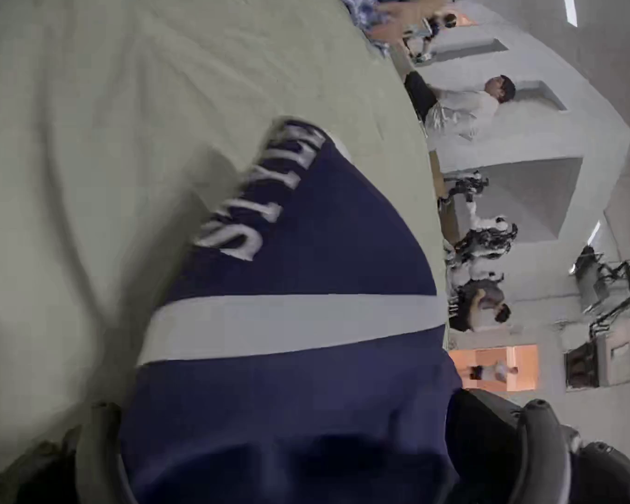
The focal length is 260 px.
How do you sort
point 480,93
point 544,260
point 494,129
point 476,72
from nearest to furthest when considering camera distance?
1. point 480,93
2. point 494,129
3. point 476,72
4. point 544,260

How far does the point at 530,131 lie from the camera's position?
2.048 meters

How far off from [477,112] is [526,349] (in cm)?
570.5

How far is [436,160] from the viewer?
8.524ft

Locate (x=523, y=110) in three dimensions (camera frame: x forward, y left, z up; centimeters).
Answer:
(237.0, -260.6, 190.1)

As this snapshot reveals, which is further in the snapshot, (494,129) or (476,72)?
(476,72)

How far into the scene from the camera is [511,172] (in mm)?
4231

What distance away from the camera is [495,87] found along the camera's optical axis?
1495 mm

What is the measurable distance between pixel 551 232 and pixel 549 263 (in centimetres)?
77.5

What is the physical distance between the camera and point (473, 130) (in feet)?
5.594

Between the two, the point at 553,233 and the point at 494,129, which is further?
the point at 553,233

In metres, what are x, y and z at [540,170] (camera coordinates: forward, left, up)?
(3.522, -4.087, 1.622)

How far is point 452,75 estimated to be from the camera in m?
3.131

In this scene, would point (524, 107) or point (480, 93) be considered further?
point (524, 107)

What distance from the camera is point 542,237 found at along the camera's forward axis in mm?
3432

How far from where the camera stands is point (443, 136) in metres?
1.872

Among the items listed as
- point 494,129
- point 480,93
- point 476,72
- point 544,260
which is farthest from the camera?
point 544,260

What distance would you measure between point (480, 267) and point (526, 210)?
1559 mm

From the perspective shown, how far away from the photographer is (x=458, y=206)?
401.1cm

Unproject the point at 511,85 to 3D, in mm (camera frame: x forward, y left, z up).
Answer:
(1413, -1492, 1353)

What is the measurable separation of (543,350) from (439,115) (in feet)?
19.451

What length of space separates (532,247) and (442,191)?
9.084 ft

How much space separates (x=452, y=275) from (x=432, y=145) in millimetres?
2535
